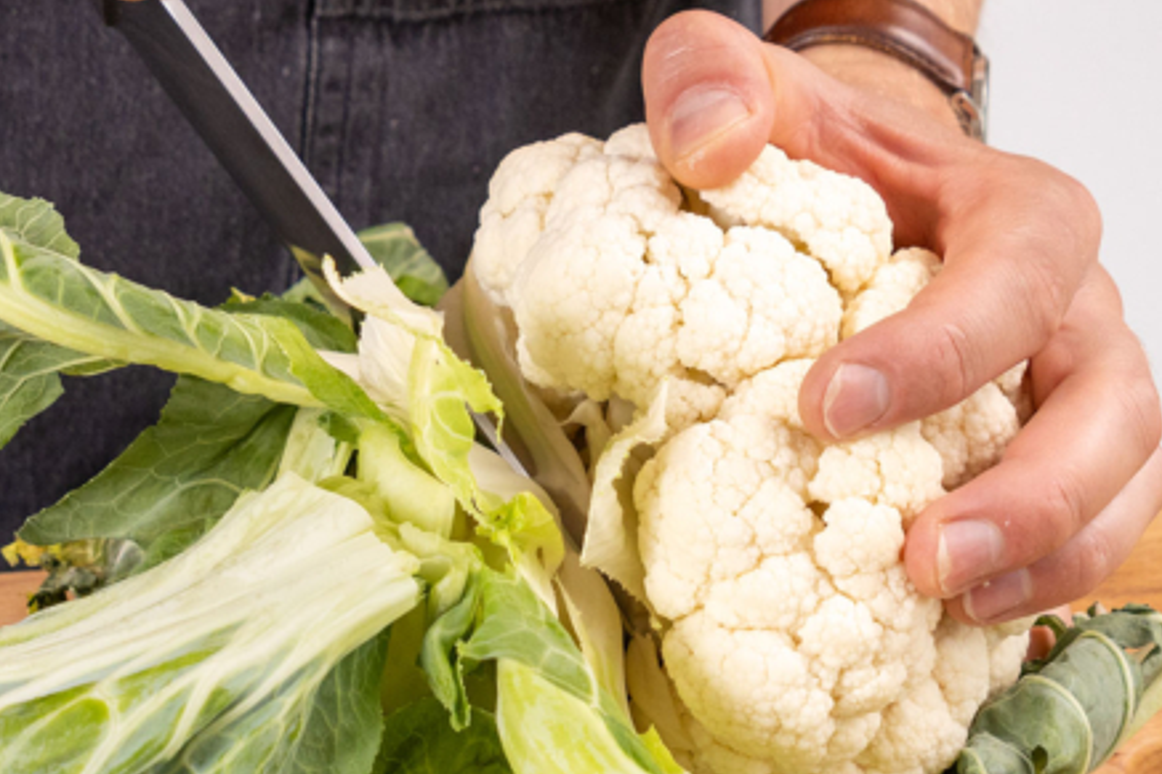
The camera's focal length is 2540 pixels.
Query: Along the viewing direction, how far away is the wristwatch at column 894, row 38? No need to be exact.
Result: The wristwatch at column 894, row 38 lies at roughly 60 cm from the camera.
